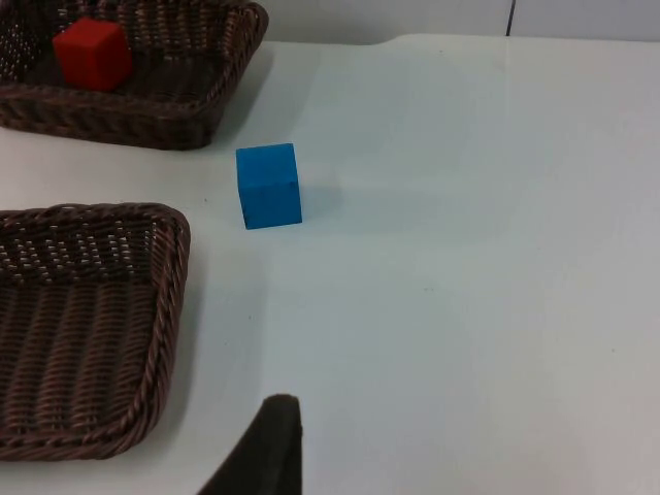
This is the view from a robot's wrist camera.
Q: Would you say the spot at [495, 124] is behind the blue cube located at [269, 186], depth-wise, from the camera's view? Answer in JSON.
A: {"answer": true}
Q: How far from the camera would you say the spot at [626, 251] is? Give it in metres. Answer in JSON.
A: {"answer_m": 0.504}
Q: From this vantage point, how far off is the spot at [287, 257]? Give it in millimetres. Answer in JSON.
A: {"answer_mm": 513}
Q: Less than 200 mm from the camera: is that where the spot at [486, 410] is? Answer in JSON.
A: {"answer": false}
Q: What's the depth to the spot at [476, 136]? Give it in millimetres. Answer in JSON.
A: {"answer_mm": 603}
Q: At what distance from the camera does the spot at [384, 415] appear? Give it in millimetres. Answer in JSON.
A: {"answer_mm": 419}
